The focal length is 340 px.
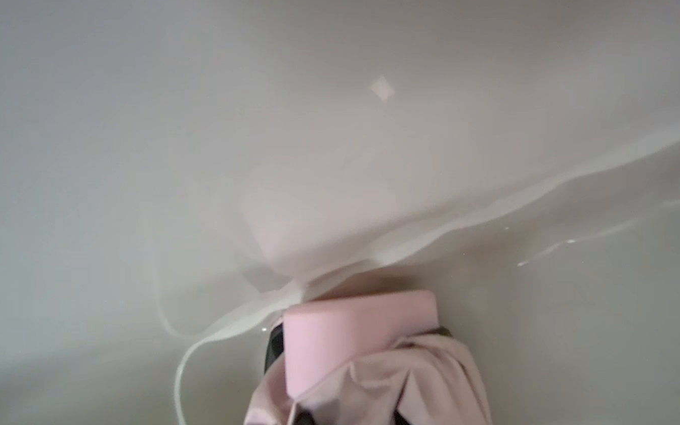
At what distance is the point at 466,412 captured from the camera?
8.2 centimetres

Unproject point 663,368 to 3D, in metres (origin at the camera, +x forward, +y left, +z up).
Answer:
(0.096, -0.100, -0.045)

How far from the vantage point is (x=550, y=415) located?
0.107 metres

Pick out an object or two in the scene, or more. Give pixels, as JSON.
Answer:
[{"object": "pink umbrella", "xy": [349, 332]}]

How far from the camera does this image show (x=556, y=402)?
0.107 meters

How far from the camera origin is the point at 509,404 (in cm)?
11.2

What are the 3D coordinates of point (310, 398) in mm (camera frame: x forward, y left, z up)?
(84, 7, -44)

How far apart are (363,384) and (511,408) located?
67mm

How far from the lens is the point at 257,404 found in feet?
0.300

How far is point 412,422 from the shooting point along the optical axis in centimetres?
8.1

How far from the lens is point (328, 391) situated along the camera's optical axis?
8.3 centimetres

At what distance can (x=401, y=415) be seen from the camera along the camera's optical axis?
7.9 centimetres

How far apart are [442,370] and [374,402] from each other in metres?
0.020
